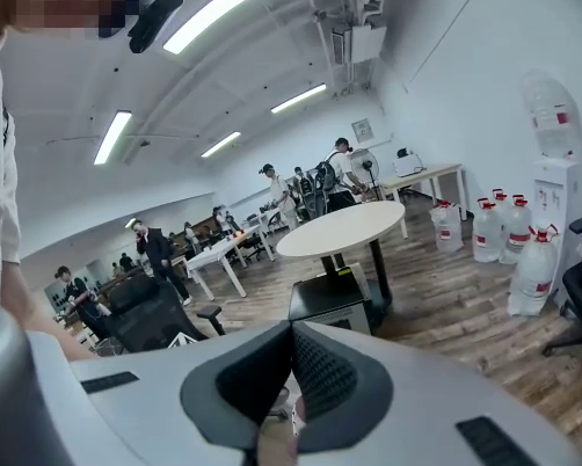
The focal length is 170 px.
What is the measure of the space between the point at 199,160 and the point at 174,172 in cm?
153.5

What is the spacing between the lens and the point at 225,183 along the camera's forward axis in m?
6.794

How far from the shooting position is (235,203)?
6.956m

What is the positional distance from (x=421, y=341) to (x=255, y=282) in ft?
8.953

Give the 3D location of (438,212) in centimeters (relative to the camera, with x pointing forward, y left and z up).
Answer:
(163.2, -168.9, 23.2)

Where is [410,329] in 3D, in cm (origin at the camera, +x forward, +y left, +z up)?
(106.5, -91.1, -73.4)

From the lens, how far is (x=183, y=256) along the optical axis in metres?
4.227

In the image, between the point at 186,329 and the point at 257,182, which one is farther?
the point at 257,182

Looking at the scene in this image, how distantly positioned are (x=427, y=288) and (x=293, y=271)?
2.041m

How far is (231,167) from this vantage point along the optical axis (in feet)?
21.322

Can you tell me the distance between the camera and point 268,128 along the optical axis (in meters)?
5.667

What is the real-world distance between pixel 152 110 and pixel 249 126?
322.7 cm

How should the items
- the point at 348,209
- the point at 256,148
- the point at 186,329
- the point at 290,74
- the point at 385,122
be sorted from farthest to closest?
the point at 256,148
the point at 385,122
the point at 290,74
the point at 348,209
the point at 186,329

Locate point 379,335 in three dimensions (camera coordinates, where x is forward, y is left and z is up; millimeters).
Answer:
(1153, -691, -798)

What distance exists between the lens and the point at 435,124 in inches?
86.91

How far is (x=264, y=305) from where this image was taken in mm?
2292

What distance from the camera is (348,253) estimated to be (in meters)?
2.828

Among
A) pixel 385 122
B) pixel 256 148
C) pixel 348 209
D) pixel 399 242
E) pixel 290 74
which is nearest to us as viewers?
pixel 348 209

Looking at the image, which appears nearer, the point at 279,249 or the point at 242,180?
the point at 279,249

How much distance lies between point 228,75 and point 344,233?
4103 millimetres

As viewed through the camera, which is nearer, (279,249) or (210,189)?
(279,249)

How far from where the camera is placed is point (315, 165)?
5769mm

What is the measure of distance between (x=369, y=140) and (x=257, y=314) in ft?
19.250
